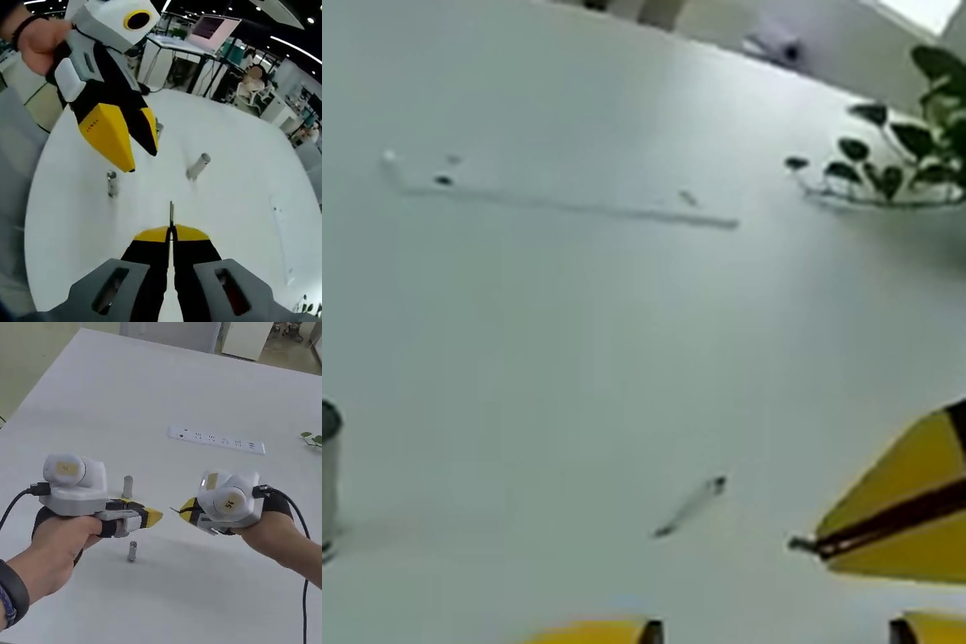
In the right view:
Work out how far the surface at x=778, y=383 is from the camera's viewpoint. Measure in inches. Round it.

17 inches.

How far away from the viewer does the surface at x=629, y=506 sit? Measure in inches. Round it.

12 inches.

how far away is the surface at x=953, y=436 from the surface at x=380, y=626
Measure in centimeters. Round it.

20 centimeters.

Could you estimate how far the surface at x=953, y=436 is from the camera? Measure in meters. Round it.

0.16 meters.

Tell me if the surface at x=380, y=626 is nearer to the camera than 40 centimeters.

Yes.

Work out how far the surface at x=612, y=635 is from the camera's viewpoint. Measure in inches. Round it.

4 inches.

